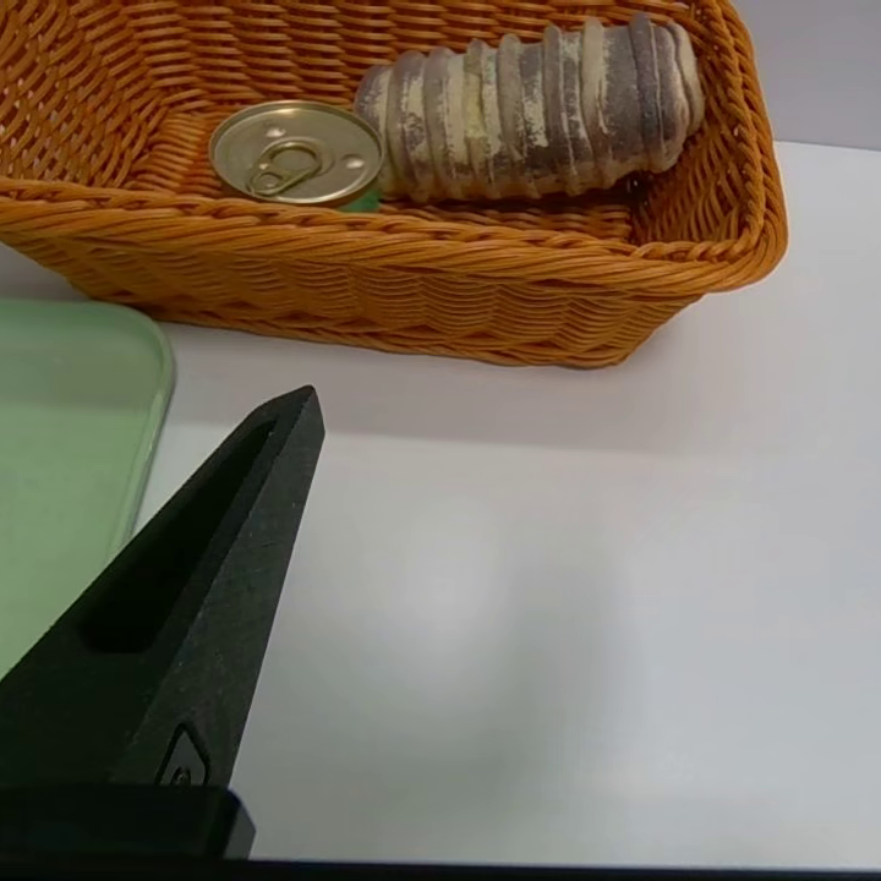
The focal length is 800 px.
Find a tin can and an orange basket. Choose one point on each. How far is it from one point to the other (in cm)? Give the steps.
Tin can: pixel (293, 151), depth: about 32.0 cm
Orange basket: pixel (37, 114), depth: about 30.5 cm
Offset in the image plane: about 9.5 cm
Depth offset = 32.0 - 30.5 = 1.5 cm
Straight-line distance = sqrt(offset in the image plane^2 + depth offset^2) = sqrt(9.5^2 + 1.5^2) = 9.6 cm
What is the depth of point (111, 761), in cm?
6.6
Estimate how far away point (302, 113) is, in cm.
33.2
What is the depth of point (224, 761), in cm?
8.9
